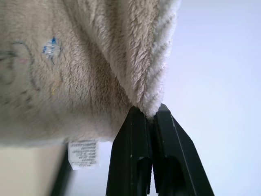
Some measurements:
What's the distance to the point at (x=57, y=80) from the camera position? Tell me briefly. Maybe 102 mm.
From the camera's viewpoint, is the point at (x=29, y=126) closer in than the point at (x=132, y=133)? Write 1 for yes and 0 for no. 0
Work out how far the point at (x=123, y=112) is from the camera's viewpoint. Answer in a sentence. The point at (x=123, y=112) sits about 97 mm away.
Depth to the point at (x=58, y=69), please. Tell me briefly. 101 mm, roughly.
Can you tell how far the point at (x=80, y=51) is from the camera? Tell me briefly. Maybe 100 mm.
